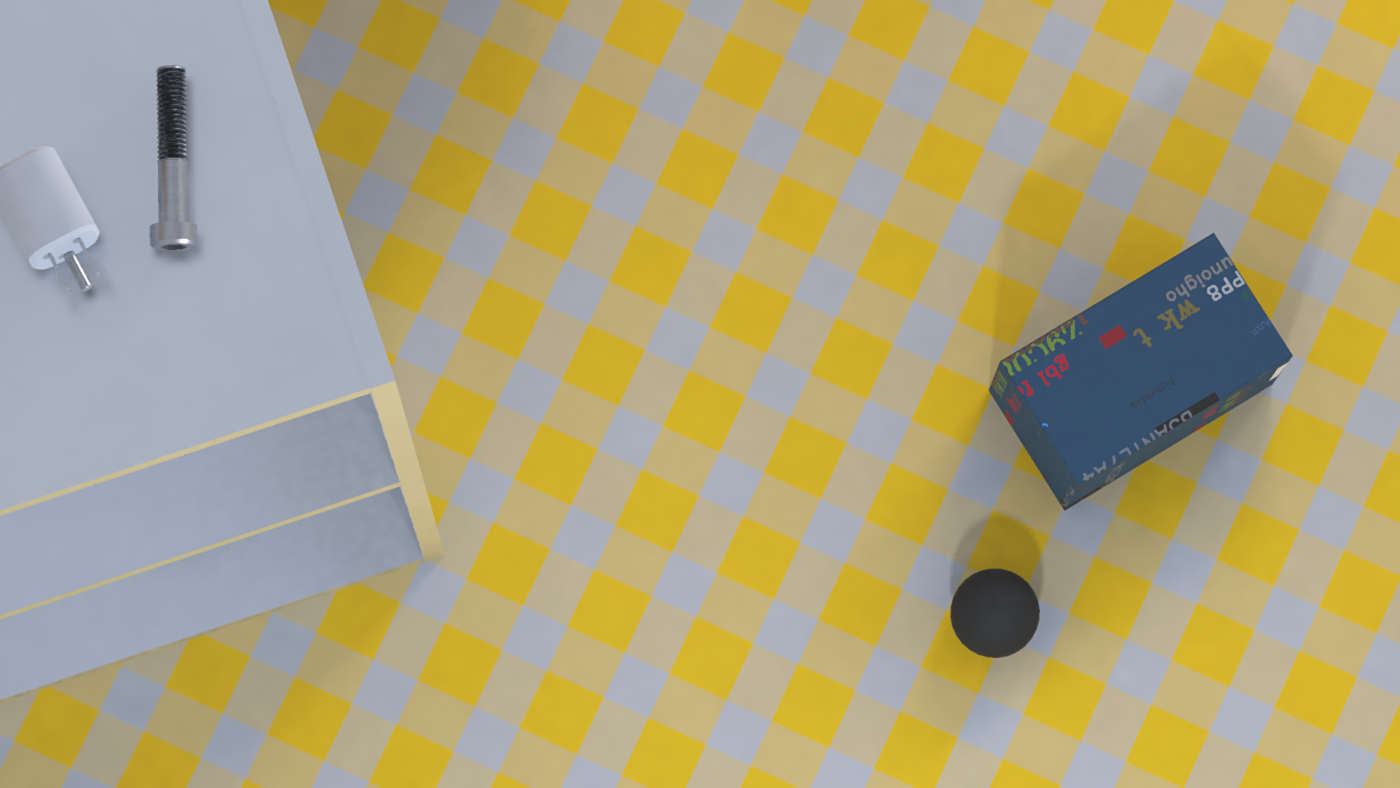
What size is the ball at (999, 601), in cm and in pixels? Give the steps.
Actual size ≈ 4.2 cm
Edges: (975, 652), (1014, 573)
Apparent size = √((1014 - 975)² + (652 - 573)²) = 88 px
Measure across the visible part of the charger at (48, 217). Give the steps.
Actual size ≈ 5.8 cm
Edges: (16, 158), (87, 289)
Apparent size = √((87 - 16)² + (289 - 158)²) = 149 px
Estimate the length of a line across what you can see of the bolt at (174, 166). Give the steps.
Actual size ≈ 7.5 cm
Edges: (174, 65), (174, 251)
Apparent size = 251 - 65 = 186 px
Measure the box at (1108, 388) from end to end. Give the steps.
Actual size ≈ 13.4 cm
Edges: (1021, 442), (1256, 300)
Apparent size = √((1256 - 1021)² + (442 - 300)²) = 275 px
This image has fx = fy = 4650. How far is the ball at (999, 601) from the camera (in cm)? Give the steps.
Distance from the camera = focal length · actual size / apparent size = 4650 · 4.2 / 88 = 221.9 cm
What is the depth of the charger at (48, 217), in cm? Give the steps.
Distance from the camera = focal length · actual size / apparent size = 4650 · 5.8 / 149 = 181.0 cm
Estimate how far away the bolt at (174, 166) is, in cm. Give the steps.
Distance from the camera = focal length · actual size / apparent size = 4650 · 7.5 / 186 = 187.5 cm
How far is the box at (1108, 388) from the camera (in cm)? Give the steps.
Distance from the camera = focal length · actual size / apparent size = 4650 · 13.4 / 275 = 226.6 cm
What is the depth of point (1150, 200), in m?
2.29
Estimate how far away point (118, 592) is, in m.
2.24
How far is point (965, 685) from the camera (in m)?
2.24
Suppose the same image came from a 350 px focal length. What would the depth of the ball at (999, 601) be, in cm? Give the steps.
Distance from the camera = focal length · actual size / apparent size = 350 · 4.2 / 88 = 16.7 cm
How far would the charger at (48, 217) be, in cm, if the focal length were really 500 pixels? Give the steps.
Distance from the camera = focal length · actual size / apparent size = 500 · 5.8 / 149 = 19.5 cm
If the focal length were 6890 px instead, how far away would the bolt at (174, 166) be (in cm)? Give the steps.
Distance from the camera = focal length · actual size / apparent size = 6890 · 7.5 / 186 = 277.8 cm
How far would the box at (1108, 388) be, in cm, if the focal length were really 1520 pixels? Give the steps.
Distance from the camera = focal length · actual size / apparent size = 1520 · 13.4 / 275 = 74.1 cm
